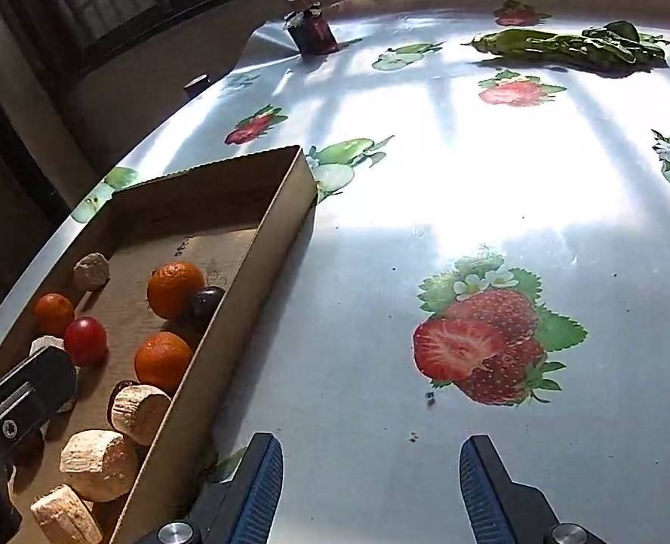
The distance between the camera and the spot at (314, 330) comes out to 23 centimeters.
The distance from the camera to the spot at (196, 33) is 138 centimeters.
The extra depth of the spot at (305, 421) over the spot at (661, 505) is 8 centimeters.
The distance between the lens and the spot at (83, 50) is 174 centimeters.
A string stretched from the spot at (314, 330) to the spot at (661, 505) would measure 17 centimeters.
